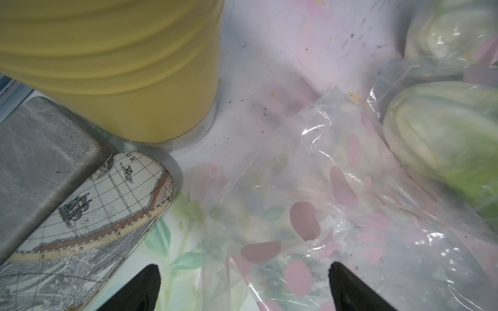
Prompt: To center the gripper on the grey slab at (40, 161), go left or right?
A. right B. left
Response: B. left

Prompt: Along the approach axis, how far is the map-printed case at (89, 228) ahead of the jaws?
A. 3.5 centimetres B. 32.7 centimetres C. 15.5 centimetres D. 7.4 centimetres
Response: A. 3.5 centimetres

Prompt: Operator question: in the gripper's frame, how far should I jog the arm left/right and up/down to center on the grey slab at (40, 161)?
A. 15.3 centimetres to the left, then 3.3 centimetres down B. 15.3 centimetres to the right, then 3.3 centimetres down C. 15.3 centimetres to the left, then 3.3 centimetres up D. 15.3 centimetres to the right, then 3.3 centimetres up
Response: C. 15.3 centimetres to the left, then 3.3 centimetres up

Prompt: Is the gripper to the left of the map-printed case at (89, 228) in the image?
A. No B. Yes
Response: A. No

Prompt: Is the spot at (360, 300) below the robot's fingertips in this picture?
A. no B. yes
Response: B. yes

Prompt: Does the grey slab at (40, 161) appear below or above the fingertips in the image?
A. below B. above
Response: B. above

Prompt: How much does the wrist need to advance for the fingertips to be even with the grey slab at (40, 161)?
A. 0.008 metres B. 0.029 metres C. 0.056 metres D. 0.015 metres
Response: C. 0.056 metres

